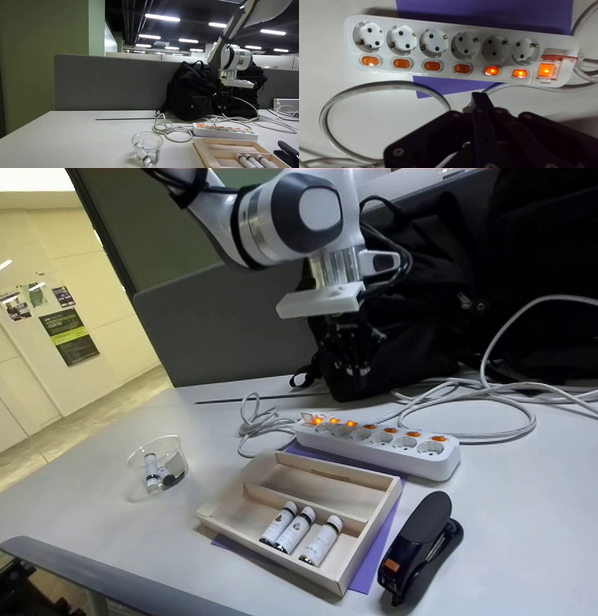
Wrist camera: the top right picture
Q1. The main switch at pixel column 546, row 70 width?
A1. 0.024 m

